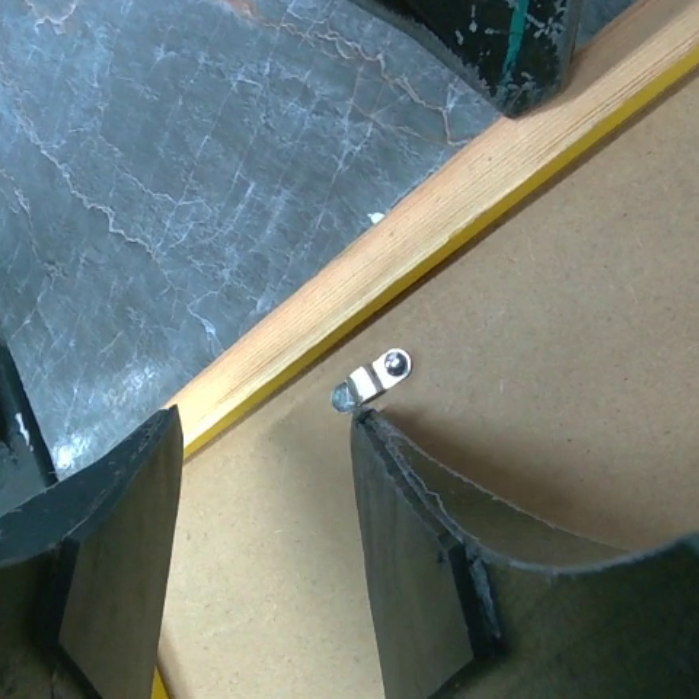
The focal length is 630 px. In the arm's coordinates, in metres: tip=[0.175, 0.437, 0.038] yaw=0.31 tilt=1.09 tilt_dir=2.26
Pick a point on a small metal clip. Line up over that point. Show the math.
Small metal clip: pixel (372, 379)
Going straight down, the gripper lands at: (307, 420)
Offset right in the picture ≈ 0.020 m
Offset up in the picture ≈ 0.010 m
Picture right, in the arm's axes = (cos(yaw), sin(yaw)) = (cos(0.31), sin(0.31)) = (0.952, 0.305)
Picture up, in the arm's axes = (-sin(yaw), cos(yaw)) = (-0.305, 0.952)
Move = offset right × picture right + offset up × picture up = 0.020 × (0.952, 0.305) + 0.010 × (-0.305, 0.952) = (0.016, 0.016) m
Target = tip + move = (0.175, 0.437) + (0.016, 0.016) = (0.191, 0.453) m
Length of the move = √(0.016² + 0.016²) = 0.023 m
Lined up before moving (within 0.02 m)? 0.023 ≥ 0.02, so no
